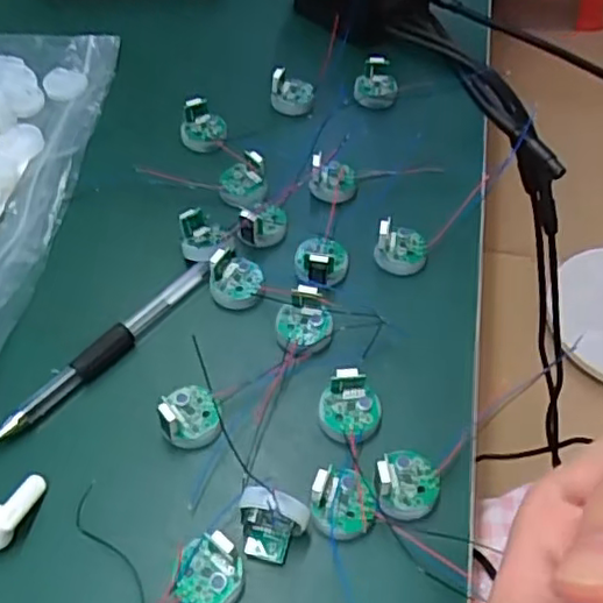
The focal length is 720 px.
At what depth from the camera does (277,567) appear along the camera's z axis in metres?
0.269

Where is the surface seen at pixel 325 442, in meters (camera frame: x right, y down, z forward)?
(0.010, 0.059, 0.300)

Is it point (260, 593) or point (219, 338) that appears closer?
point (260, 593)

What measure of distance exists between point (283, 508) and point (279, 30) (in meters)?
0.344

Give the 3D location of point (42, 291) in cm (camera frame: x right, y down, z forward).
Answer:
(-12.8, -0.5, 35.4)

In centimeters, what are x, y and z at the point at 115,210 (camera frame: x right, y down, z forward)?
(-9.7, -4.8, 37.5)

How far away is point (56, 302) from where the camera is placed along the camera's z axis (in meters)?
0.356

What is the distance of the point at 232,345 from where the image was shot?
1.084ft

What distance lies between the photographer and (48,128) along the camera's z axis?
420mm

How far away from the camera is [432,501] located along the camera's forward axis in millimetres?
276

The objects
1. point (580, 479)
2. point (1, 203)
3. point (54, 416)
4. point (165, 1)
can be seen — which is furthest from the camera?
point (165, 1)

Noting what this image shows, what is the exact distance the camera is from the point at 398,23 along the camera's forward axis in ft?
1.543

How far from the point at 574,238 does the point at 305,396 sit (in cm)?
141.3

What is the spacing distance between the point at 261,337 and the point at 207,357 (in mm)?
27

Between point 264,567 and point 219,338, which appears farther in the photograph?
point 219,338

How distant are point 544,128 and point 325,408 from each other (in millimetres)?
1266

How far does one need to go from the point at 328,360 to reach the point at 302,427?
1.33 inches

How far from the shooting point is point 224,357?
1.070ft

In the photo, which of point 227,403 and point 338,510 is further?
point 227,403

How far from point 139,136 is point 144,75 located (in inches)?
2.38

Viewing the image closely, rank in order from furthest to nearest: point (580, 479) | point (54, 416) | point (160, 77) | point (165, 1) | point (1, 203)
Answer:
point (165, 1) > point (160, 77) > point (1, 203) > point (54, 416) > point (580, 479)

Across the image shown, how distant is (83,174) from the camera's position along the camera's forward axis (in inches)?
15.17

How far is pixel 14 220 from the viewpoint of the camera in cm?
37.2
